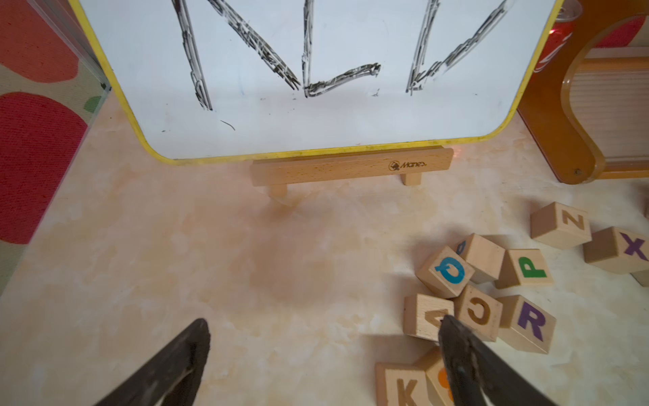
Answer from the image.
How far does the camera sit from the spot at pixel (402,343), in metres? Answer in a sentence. The z-distance from the camera to the spot at pixel (402,343) is 0.196 metres.
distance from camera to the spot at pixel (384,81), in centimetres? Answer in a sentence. In this image, the depth of the spot at pixel (384,81) is roughly 19.2 centimetres.
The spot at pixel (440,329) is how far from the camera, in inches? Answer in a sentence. In camera coordinates, the spot at pixel (440,329) has a depth of 3.7 inches.
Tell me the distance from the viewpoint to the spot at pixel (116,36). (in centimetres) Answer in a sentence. The spot at pixel (116,36) sits 16.0 centimetres from the camera.
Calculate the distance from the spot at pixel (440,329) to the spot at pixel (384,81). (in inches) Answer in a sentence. The spot at pixel (440,329) and the spot at pixel (384,81) sit about 6.8 inches from each other.
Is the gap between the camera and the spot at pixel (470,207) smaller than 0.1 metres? No
